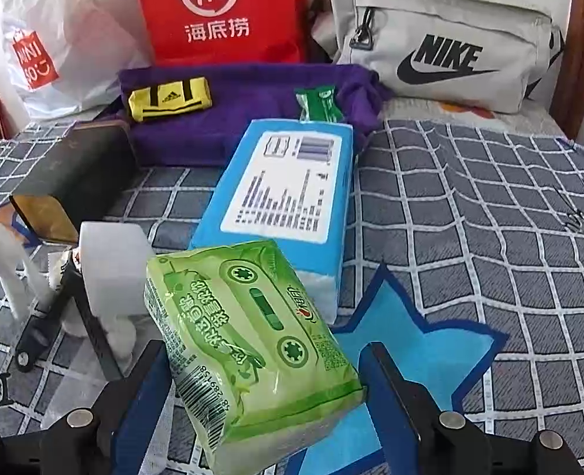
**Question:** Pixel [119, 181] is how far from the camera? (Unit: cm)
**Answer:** approximately 32.6 centimeters

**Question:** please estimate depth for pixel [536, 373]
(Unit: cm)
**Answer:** approximately 18.6 centimeters

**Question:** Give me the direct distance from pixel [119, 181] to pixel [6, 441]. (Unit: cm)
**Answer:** approximately 30.9 centimeters

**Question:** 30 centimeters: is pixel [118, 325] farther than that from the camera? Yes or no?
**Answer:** no

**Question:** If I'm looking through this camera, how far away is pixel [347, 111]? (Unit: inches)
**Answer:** approximately 15.1 inches

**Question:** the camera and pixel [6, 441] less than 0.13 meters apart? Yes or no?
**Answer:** yes

